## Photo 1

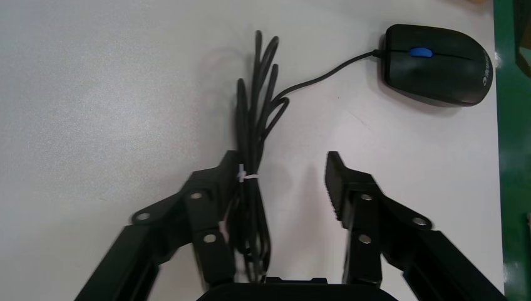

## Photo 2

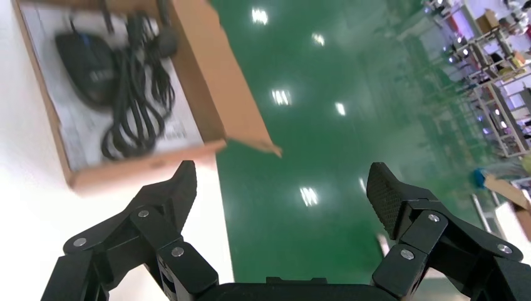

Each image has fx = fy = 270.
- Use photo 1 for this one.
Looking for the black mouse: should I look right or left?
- Right
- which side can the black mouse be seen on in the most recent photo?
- Left
